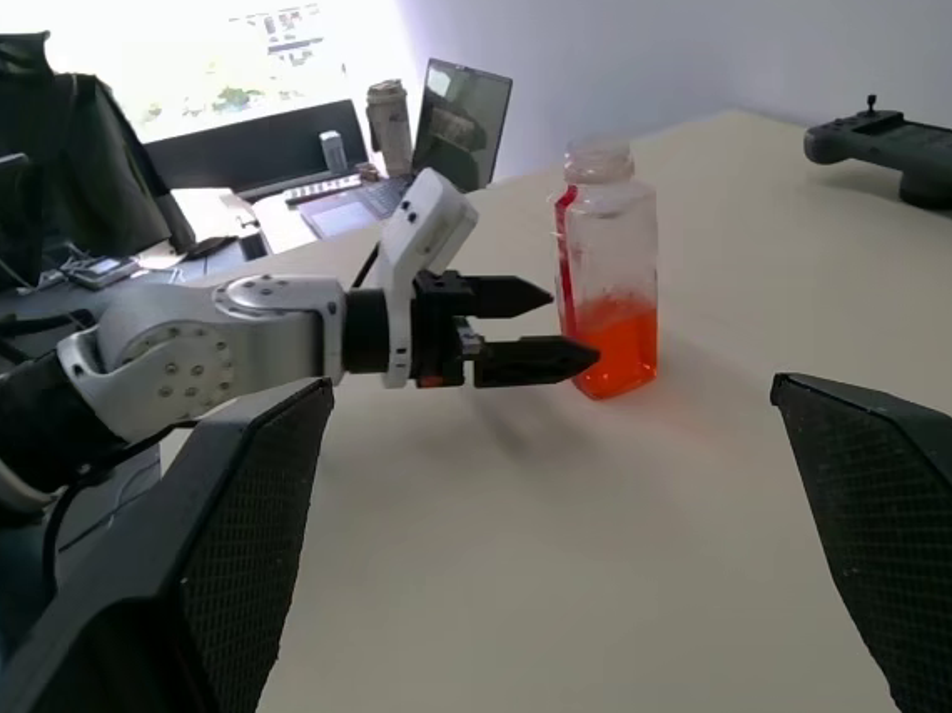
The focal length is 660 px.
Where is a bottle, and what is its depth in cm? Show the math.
Location: (603, 269)
Endpoints: (606, 144), (606, 398)
Apparent size = 398 − 144 = 254 px
Actual size ≈ 15.9 cm
Distance from the camera = focal length × actual size ÷ apparent size = 660 × 15.9 ÷ 254 = 41.3 cm
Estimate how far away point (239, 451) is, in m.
0.07
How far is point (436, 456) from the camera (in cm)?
39.8
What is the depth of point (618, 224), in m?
0.37
